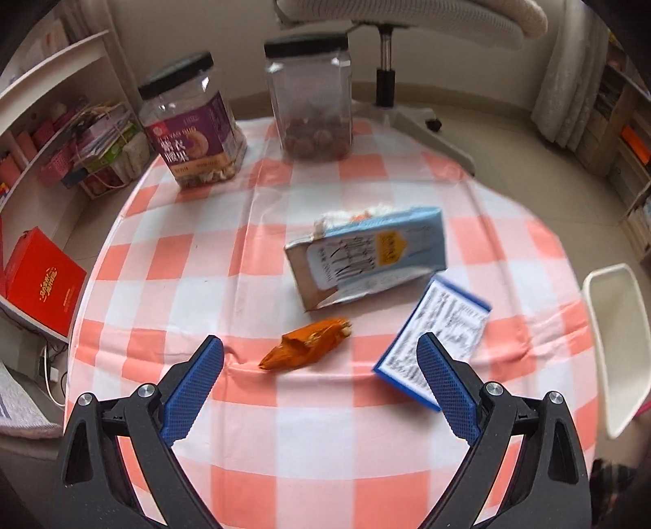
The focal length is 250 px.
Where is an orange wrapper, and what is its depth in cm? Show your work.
Position in the image: (307, 345)
Edges: (258, 365), (350, 328)
Apparent size = √((350 − 258)² + (365 − 328)²) = 99 px
True size ≈ 7.1 cm
Depth = focal length × true size ÷ apparent size = 250 × 7.1 ÷ 99 = 17.9 cm
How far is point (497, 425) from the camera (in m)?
0.047
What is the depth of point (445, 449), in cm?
13.1
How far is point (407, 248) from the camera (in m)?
0.178
